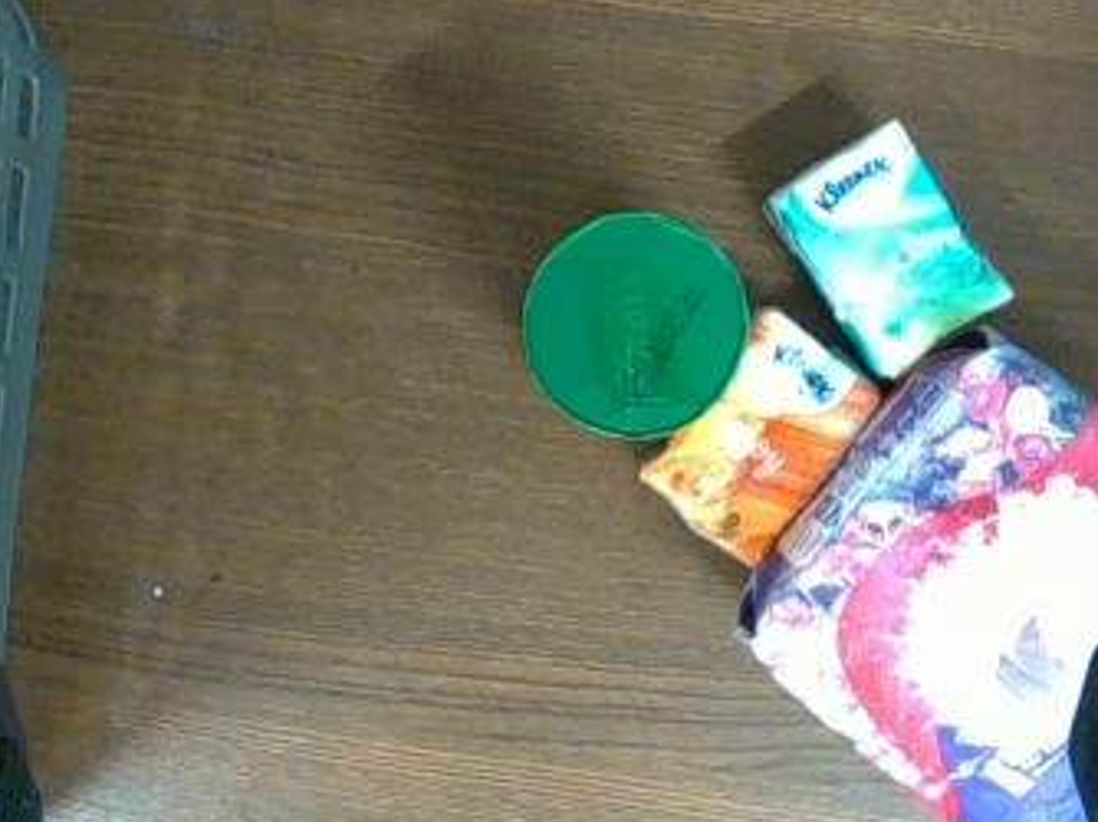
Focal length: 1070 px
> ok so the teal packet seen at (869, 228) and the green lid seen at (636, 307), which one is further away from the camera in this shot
teal packet
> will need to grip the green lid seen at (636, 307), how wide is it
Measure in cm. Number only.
6.5
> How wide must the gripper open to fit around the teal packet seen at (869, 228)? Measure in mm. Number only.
49
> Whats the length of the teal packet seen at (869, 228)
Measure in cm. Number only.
7.2
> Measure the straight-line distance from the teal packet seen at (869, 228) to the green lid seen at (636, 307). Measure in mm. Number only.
101
